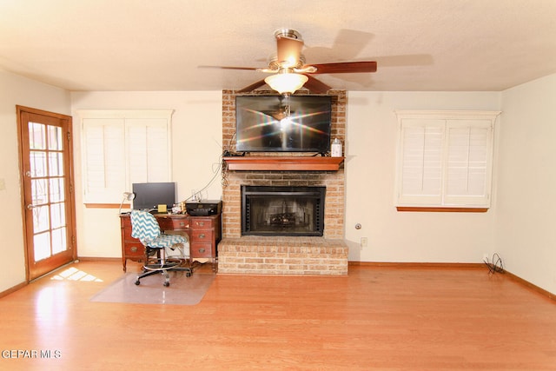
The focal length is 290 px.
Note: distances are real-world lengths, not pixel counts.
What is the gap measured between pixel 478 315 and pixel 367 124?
2.49 m

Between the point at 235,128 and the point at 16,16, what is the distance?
92.3 inches

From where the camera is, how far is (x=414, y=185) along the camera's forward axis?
394 centimetres

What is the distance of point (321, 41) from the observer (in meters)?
2.30

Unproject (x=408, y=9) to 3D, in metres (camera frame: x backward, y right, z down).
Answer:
(-1.83, 0.82, -1.11)

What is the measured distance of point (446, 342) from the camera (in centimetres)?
233

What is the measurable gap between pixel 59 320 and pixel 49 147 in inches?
88.9

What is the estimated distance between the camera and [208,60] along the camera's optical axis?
9.05 feet

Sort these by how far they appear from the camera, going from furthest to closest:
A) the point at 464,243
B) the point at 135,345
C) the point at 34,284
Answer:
the point at 464,243
the point at 34,284
the point at 135,345

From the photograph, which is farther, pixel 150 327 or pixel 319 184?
pixel 319 184

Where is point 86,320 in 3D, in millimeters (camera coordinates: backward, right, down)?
(-2627, -1731, 1217)

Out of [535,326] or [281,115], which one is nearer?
[535,326]

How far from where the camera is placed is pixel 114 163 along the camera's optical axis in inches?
160

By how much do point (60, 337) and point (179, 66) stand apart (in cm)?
263

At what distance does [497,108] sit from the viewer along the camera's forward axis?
3906 mm

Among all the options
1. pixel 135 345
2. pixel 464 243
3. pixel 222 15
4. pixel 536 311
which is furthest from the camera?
pixel 464 243

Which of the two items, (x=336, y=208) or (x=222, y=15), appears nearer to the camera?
(x=222, y=15)

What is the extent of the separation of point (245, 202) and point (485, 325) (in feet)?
9.52

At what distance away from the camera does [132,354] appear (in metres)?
2.17

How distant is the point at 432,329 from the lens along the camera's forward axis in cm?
251

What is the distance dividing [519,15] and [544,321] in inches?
103

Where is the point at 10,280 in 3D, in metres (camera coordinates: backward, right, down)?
(-3.19, -2.93, 1.04)

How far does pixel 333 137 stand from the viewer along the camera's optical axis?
3949 millimetres
